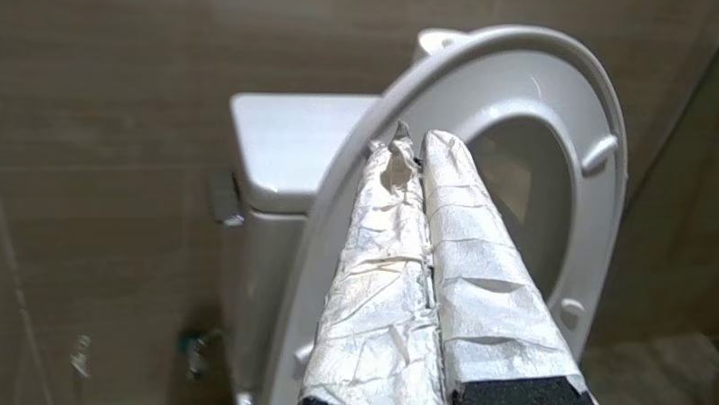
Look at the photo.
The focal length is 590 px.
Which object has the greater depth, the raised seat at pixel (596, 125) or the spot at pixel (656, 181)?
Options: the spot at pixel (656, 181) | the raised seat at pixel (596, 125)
the spot at pixel (656, 181)
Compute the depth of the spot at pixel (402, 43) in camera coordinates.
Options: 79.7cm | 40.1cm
79.7cm
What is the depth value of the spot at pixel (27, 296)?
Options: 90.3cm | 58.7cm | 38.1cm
90.3cm
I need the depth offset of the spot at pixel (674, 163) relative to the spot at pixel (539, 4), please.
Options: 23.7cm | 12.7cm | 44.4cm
23.7cm
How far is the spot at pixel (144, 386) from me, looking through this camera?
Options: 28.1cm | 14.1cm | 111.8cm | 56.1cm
111.8cm
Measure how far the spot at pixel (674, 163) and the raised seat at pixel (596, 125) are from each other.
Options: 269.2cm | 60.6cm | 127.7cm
60.6cm
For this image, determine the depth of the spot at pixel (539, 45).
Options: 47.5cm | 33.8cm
47.5cm
